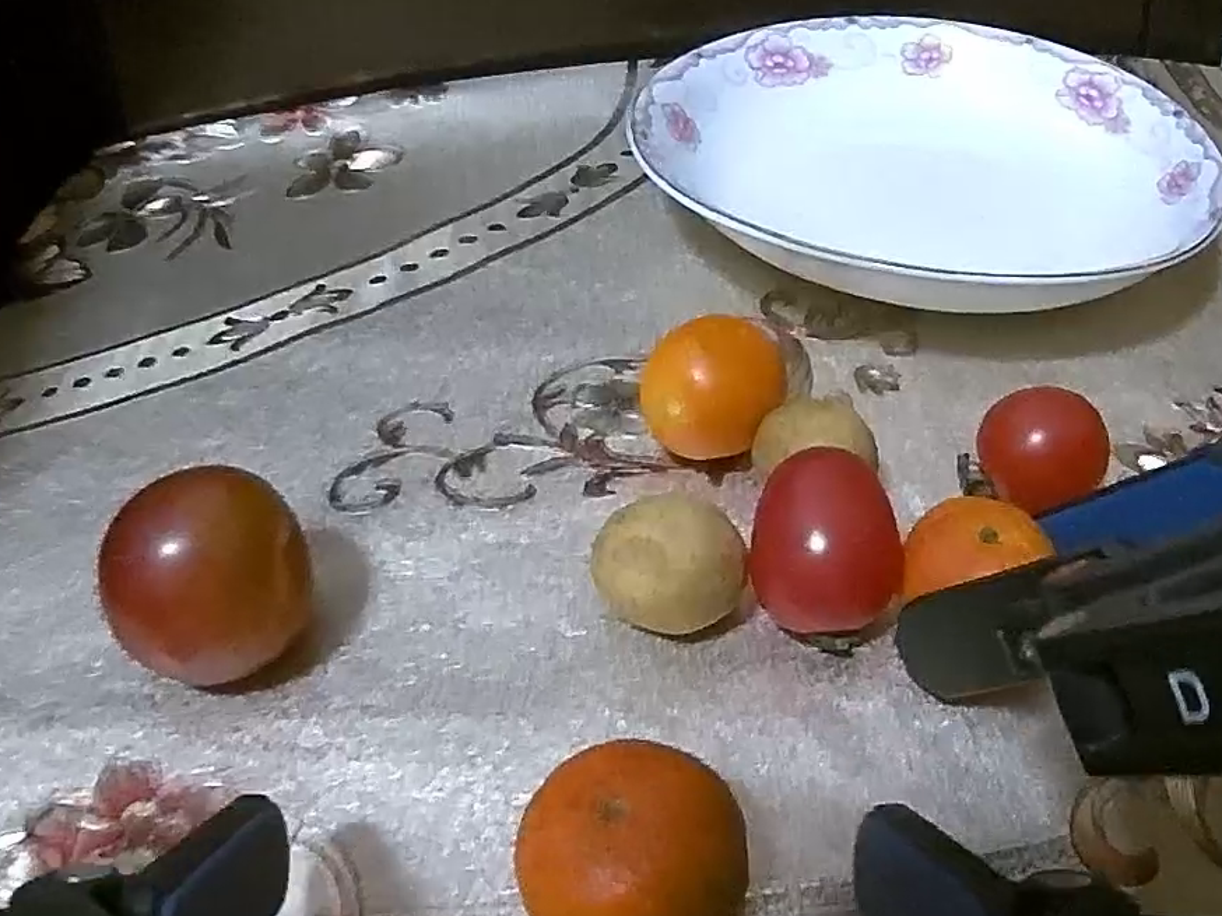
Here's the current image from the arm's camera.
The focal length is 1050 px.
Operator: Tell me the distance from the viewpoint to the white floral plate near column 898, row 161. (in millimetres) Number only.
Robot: 305
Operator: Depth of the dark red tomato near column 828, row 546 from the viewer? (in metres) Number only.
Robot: 0.178
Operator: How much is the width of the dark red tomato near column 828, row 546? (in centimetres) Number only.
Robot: 2.7
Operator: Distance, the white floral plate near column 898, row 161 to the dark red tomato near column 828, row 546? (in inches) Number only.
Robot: 7.5
